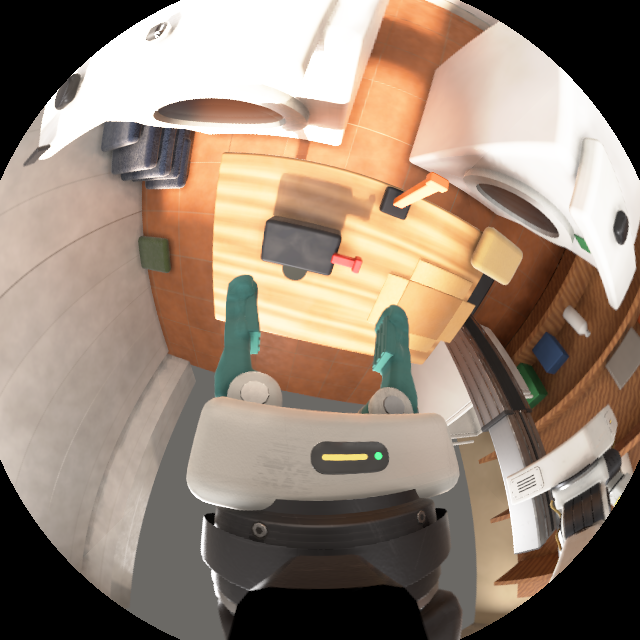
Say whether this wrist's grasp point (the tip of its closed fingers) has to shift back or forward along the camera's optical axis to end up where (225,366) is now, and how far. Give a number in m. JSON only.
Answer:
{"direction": "back", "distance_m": 0.054}

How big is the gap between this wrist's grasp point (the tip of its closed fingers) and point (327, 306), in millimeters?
339

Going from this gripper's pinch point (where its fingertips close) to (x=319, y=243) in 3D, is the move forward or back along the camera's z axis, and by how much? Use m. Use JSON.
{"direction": "forward", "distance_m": 0.203}

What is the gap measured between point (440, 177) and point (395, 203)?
12.3 centimetres

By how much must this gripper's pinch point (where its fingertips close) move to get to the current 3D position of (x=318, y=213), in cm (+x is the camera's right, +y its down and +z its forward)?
(-0.3, -18.0, 21.9)

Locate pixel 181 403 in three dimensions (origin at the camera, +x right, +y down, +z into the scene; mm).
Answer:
(-1362, 821, 1644)

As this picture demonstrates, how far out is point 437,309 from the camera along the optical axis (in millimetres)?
441

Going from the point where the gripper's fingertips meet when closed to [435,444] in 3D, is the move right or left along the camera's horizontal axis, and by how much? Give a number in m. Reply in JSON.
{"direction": "right", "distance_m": 0.032}

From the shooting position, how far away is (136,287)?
109.1cm

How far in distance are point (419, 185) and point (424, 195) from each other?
0.016 metres

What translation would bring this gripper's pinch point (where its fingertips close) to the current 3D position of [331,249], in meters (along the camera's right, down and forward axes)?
(0.018, -0.106, 0.208)

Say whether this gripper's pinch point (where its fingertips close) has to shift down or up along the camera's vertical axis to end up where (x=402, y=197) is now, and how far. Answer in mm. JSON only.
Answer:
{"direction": "up", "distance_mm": 173}

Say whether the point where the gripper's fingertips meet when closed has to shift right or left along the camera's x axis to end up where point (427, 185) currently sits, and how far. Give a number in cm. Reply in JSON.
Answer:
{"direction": "right", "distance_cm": 12.5}

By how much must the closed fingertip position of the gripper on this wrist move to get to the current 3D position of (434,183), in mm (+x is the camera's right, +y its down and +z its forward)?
(126, -142, 52)

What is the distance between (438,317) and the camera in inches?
17.87

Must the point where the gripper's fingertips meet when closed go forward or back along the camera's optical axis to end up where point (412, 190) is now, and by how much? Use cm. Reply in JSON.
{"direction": "forward", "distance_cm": 10.4}

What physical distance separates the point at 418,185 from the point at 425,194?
0.048 feet

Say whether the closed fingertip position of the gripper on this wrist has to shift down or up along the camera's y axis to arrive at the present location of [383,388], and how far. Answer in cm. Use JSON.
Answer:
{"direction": "down", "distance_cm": 3.6}

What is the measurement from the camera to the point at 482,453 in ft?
4.143

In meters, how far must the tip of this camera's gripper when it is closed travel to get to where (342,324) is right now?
0.370
